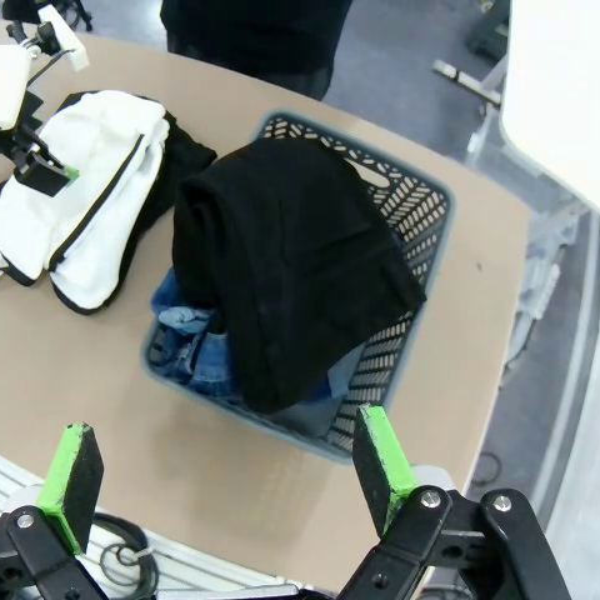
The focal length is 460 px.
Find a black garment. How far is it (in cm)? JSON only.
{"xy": [285, 244], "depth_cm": 36.7}
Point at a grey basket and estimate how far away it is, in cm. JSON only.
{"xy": [415, 205], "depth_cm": 48.9}
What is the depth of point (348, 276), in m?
0.404
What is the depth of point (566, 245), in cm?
159.0
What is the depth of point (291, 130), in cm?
46.1
